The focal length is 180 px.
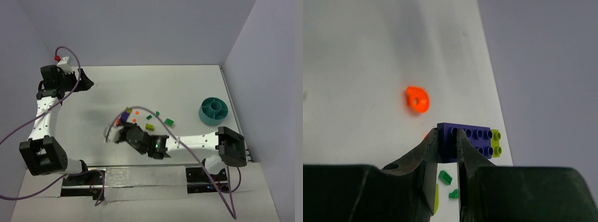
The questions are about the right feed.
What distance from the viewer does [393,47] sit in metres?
0.314

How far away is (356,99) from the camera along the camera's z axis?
24.7 cm

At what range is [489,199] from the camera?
0.099 ft

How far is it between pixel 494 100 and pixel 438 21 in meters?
0.343

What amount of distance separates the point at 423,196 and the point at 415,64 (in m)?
0.315

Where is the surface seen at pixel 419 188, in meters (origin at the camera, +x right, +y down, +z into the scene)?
(-0.012, 0.028, 0.063)

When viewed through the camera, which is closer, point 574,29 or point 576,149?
point 574,29

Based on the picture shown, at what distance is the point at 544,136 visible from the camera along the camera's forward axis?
65.5 cm

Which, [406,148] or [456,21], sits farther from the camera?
[456,21]

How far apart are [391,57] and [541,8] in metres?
0.542

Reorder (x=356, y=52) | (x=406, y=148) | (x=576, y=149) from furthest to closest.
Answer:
(x=576, y=149), (x=406, y=148), (x=356, y=52)

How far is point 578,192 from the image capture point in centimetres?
3.1

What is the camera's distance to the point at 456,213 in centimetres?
38.1

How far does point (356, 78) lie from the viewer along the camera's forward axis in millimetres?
252

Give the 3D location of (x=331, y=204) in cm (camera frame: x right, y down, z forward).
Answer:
(-2.0, 1.6, 3.0)

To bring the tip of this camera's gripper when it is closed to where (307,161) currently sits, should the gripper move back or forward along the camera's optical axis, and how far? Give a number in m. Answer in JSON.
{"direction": "forward", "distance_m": 0.043}

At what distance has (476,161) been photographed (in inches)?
3.20

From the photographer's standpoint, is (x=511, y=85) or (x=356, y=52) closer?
(x=356, y=52)

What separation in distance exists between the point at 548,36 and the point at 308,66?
64.4cm

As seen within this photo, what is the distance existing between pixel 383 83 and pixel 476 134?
0.190 metres

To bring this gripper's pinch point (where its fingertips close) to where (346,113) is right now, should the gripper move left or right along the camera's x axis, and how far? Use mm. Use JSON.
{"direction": "left", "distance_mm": 135}

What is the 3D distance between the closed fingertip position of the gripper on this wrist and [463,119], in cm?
32.0

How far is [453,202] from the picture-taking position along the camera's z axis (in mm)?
380

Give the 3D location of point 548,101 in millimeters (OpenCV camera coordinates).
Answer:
(328, -30, 627)

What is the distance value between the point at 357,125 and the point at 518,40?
60.3 cm

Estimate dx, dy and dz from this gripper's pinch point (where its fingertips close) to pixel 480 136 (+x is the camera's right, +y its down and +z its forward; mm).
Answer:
(30, 6, 22)

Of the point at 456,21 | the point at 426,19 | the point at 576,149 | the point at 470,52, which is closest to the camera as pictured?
the point at 426,19
